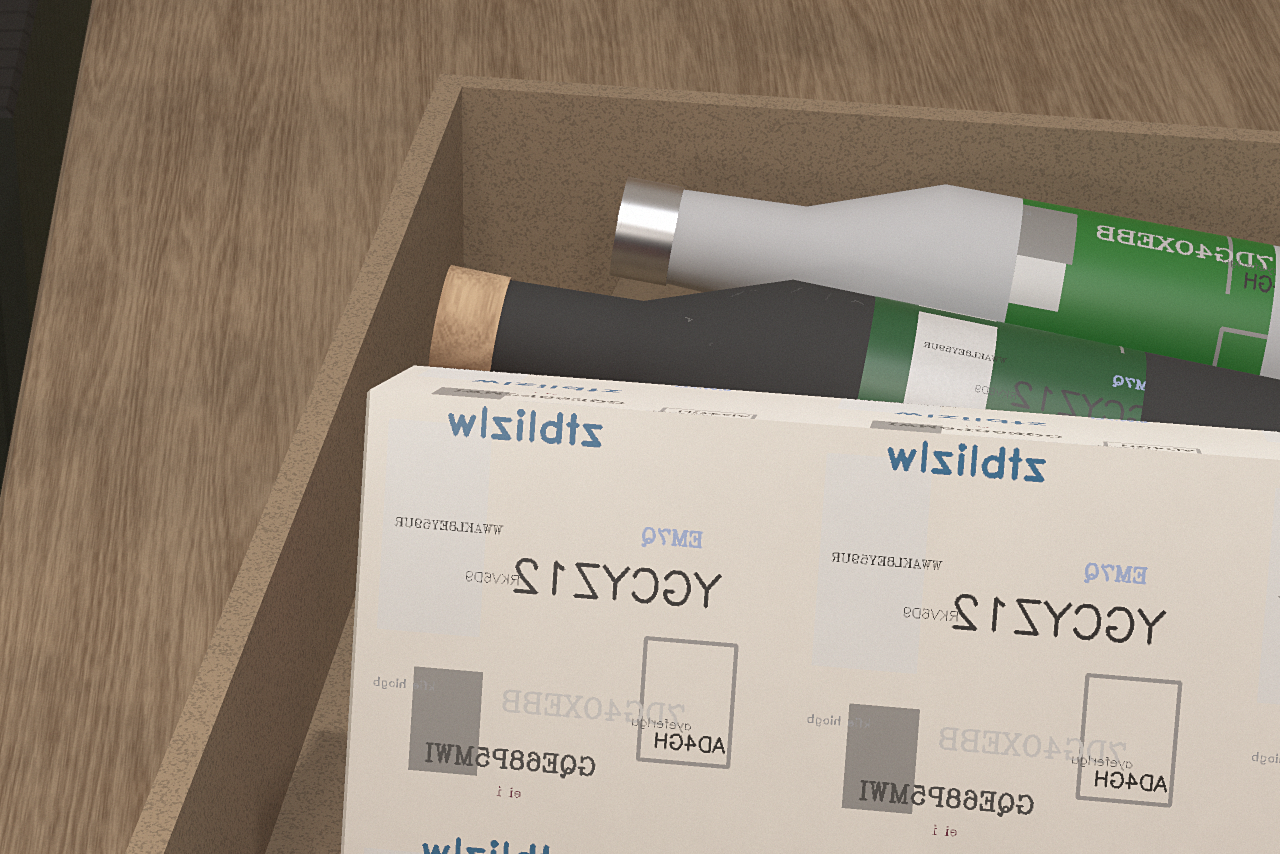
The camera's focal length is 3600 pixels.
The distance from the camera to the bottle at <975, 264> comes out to 104.1 centimetres.
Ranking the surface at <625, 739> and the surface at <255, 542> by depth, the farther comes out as the surface at <255, 542>.
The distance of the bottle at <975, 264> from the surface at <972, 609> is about 30.8 centimetres.
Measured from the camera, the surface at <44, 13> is 210.9 centimetres away.
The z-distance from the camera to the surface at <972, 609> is 74.6 centimetres.
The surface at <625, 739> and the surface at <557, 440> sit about 6.5 centimetres from each other.
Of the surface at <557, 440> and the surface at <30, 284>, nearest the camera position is the surface at <557, 440>.
